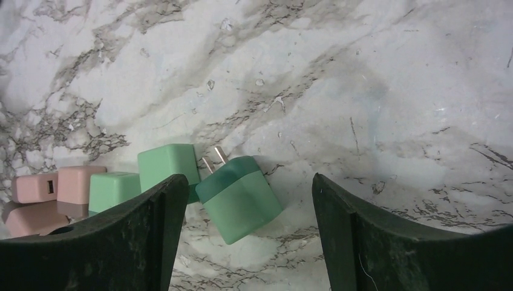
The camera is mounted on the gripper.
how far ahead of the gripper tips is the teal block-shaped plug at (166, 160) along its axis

Something like 33 millimeters.

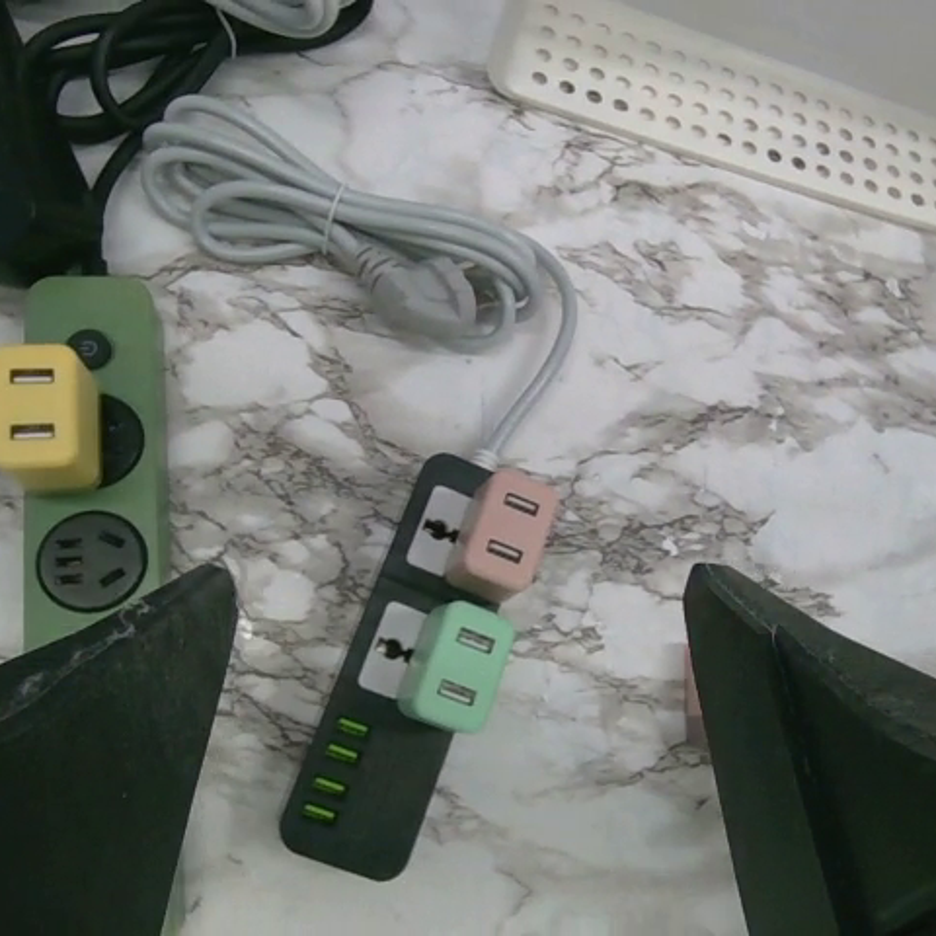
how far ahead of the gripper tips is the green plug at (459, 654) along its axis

Something like 53 millimeters.

